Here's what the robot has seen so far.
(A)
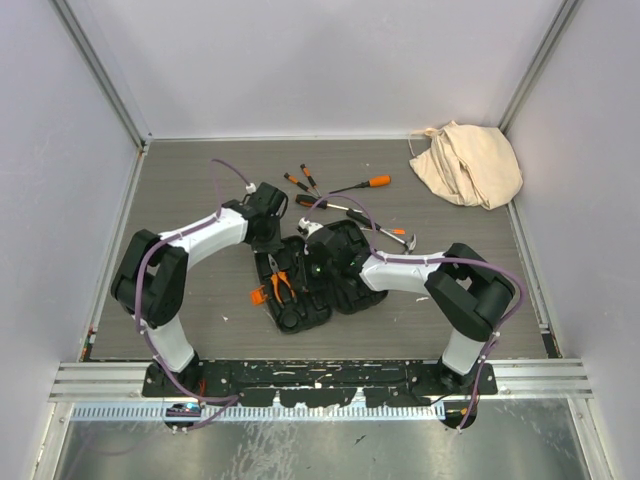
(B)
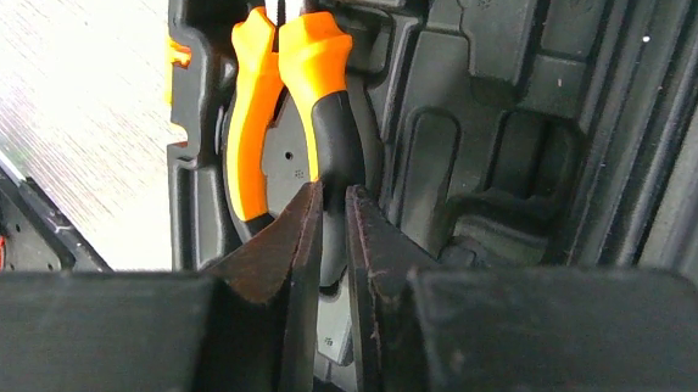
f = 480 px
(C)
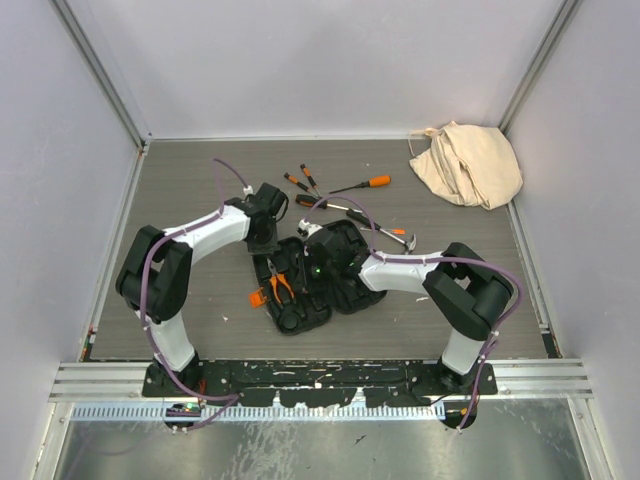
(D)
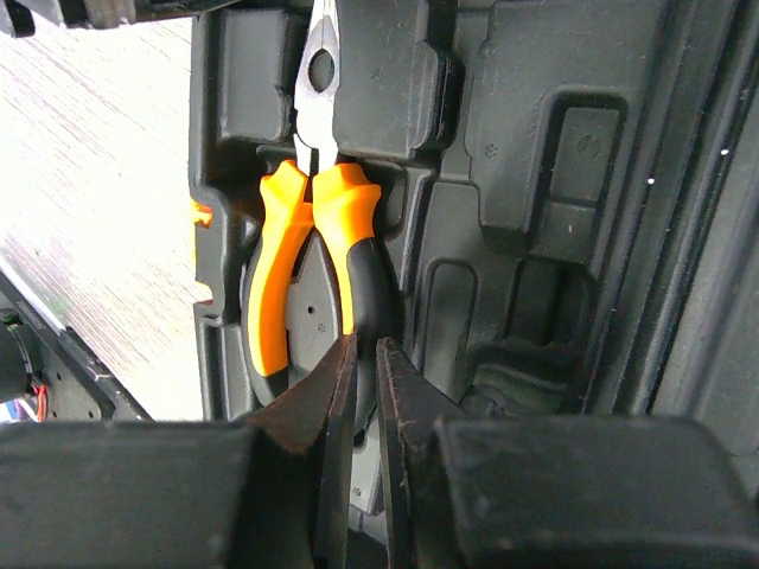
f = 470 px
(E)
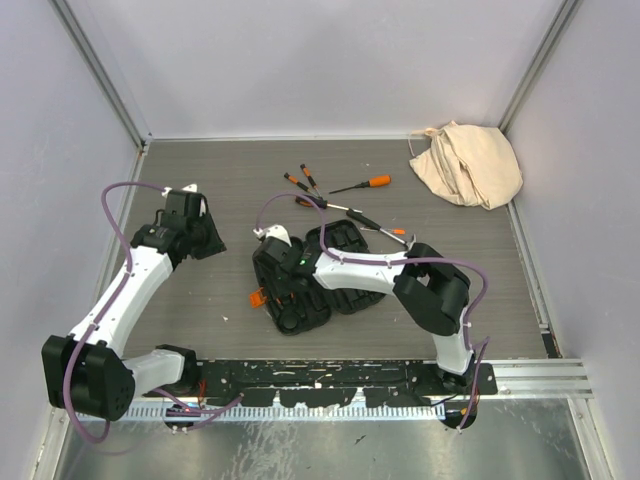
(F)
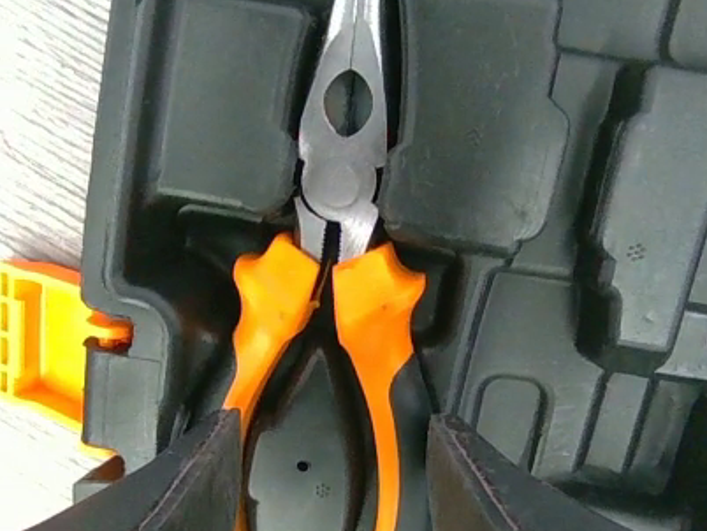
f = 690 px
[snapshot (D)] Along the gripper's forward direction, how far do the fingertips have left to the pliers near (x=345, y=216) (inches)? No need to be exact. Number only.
1
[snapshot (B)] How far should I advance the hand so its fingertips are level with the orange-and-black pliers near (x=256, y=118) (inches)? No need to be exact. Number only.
1
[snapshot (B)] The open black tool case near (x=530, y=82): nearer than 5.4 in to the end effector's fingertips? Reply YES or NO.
YES.
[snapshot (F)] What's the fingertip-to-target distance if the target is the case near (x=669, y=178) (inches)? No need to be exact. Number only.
3
